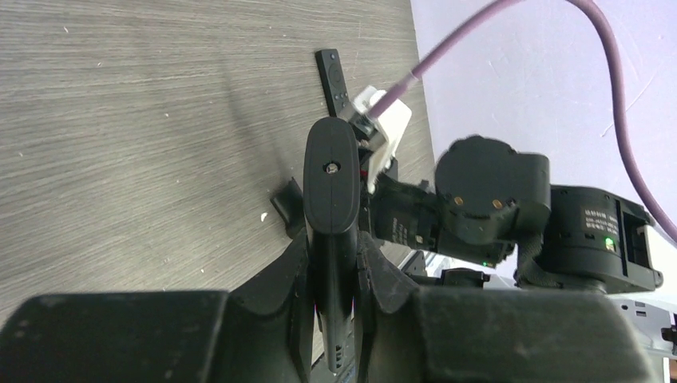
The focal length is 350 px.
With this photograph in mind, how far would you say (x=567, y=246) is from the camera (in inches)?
9.44

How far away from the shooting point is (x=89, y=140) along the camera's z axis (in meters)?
0.228

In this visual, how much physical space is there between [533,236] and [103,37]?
33.0 centimetres

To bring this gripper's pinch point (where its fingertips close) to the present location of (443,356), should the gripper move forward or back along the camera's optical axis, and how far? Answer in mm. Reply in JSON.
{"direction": "back", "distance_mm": 115}

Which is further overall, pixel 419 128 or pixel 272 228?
pixel 419 128

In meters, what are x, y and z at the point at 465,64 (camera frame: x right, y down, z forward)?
(0.258, -0.260, 0.696)

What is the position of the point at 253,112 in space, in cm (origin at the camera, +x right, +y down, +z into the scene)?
(-8.6, -8.1, 34.6)

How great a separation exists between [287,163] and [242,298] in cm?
31.5

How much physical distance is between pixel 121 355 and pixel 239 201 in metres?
0.307

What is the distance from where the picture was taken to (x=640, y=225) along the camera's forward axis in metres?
0.255

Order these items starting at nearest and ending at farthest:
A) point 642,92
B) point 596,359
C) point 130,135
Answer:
point 596,359
point 130,135
point 642,92

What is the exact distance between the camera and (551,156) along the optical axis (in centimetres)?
67.8

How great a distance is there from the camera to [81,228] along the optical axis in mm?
222

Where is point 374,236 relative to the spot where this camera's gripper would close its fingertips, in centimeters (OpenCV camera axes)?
(3.5, 2.1, 15.9)

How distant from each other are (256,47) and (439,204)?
0.249 metres

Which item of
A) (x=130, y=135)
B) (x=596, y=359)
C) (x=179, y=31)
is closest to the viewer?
(x=596, y=359)

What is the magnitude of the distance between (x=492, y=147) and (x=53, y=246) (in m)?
0.281

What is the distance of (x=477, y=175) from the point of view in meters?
0.213

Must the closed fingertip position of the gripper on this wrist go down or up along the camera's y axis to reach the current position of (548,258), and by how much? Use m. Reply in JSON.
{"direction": "down", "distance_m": 0.029}

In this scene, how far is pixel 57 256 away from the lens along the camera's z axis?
211mm

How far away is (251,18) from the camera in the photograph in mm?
347

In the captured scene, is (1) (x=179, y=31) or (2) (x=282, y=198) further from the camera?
(2) (x=282, y=198)

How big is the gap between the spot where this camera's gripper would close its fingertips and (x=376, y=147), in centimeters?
13.6

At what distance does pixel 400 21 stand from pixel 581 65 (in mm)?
333

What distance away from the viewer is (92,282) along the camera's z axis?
8.88 inches

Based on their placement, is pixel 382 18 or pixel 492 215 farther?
pixel 382 18

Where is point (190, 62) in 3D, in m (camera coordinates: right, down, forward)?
(-0.126, -0.110, 0.291)
